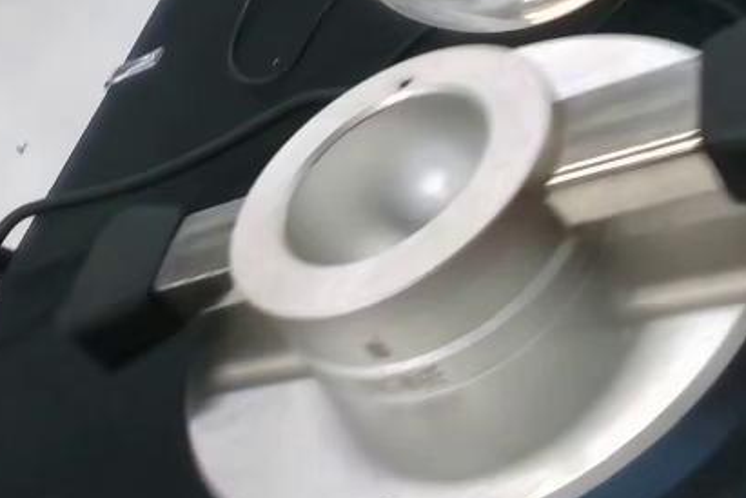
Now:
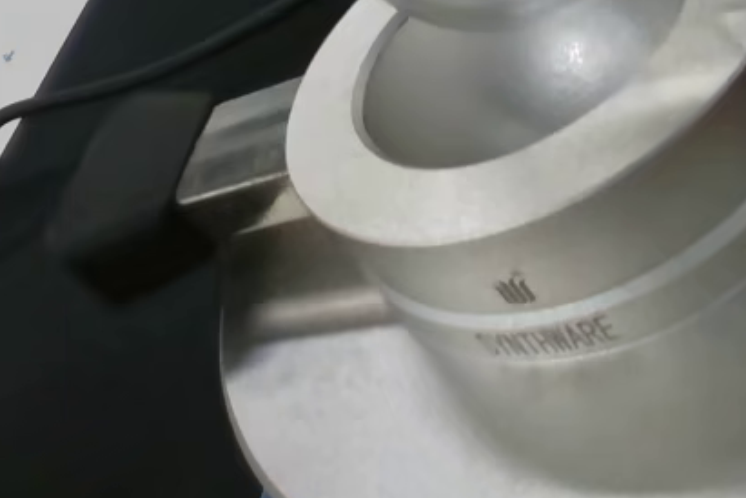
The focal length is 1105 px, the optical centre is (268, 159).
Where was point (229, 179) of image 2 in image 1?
[193, 271]
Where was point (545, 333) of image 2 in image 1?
[401, 379]
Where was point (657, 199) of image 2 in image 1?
[463, 286]
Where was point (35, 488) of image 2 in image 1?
out of view
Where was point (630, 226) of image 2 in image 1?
[447, 304]
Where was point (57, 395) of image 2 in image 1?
[64, 457]
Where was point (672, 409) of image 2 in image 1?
[478, 428]
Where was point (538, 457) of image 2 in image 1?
[393, 463]
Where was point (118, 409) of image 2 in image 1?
[116, 468]
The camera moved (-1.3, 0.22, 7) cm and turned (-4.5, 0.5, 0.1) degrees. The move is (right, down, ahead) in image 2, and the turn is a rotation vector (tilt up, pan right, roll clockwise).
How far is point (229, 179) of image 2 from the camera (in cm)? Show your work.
Match in image 1: (193, 271)
Lens distortion: small
Without the rotation = (193, 271) rotated by (4.5, -0.5, -0.1) degrees = (184, 184)
Disparity in x = 184 − 229 = -45 px
Pixels from centre = 184 − 268 = -84 px
Depth = (focal length × move right − pixels from centre × move ahead) / disparity = (1105 × (-1.3) − (-84) × 7) / (-45) = (-1436.5 − (-588)) / (-45) = -848.5 / (-45) = 18.9 cm
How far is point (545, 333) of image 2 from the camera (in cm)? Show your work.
Match in image 1: (401, 379)
Lens distortion: small
Without the rotation = (401, 379) rotated by (4.5, -0.5, -0.1) degrees = (390, 290)
Disparity in x = 390 − 545 = -155 px
Pixels from centre = 390 − 268 = 122 px
Depth = (focal length × move right − pixels from centre × move ahead) / disparity = (1105 × (-1.3) − 122 × 7) / (-155) = (-1436.5 − 854) / (-155) = -2290.5 / (-155) = 14.8 cm
